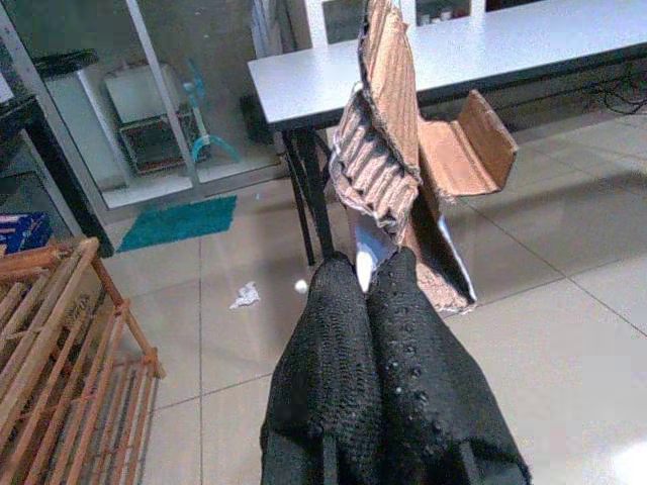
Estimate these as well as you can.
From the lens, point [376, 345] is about 6.4 centimeters away.
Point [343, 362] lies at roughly 6.2 centimeters from the camera.
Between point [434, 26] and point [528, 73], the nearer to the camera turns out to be point [528, 73].
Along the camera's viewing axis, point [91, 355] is 105.0 centimeters out.
